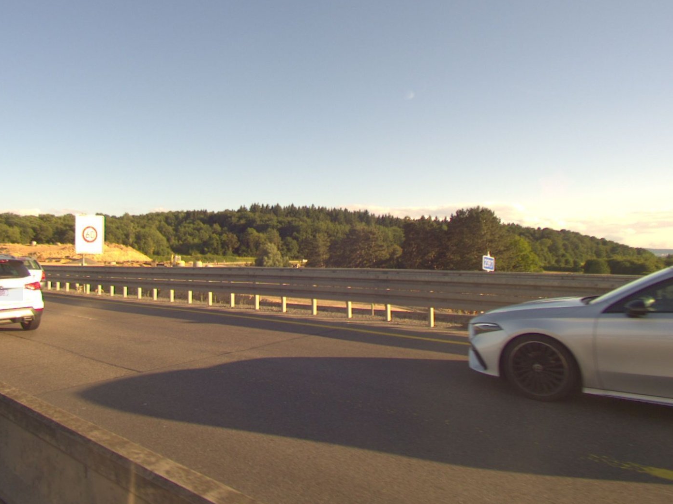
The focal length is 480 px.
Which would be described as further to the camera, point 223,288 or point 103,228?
point 103,228

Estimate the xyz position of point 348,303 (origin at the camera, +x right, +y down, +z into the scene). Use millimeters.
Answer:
(249, 1126, 11000)

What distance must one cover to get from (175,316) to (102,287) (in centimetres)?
1003

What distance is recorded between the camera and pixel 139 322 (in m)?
11.1

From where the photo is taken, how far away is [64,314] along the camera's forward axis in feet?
24.8

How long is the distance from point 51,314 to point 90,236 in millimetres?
14042

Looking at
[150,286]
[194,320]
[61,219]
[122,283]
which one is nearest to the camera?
[194,320]

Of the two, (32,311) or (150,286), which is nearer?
(32,311)

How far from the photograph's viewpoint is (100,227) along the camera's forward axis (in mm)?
20271

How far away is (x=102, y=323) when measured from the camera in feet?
35.5

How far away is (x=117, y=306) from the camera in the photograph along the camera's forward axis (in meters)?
14.9

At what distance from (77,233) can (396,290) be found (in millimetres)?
15362

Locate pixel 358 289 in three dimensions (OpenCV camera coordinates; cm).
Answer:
(48, 81, 1083)

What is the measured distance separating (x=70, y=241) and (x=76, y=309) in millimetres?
13245

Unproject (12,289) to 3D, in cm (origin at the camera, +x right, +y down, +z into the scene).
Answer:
(-502, 57, 700)

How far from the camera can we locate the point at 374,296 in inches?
417

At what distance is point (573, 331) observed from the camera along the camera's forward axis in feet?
16.7

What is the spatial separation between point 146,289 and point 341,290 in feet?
26.7

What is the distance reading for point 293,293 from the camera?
11.9 meters

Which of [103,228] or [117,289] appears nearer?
[117,289]

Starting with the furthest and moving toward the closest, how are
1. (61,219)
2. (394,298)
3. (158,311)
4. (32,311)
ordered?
(61,219)
(158,311)
(394,298)
(32,311)

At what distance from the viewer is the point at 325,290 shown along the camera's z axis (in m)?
11.3

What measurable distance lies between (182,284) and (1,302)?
7680 mm
